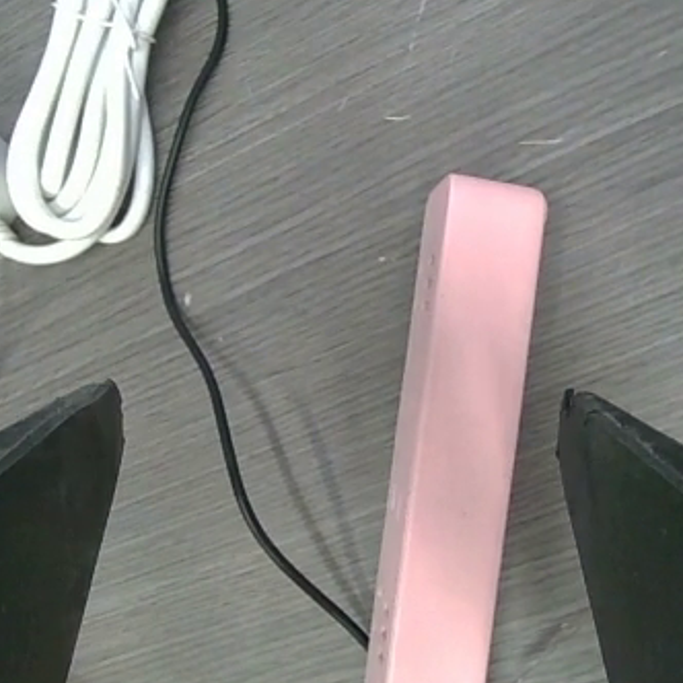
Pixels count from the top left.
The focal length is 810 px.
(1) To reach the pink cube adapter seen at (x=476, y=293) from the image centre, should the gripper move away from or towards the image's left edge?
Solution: away from
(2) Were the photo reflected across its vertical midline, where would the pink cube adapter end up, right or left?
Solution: left
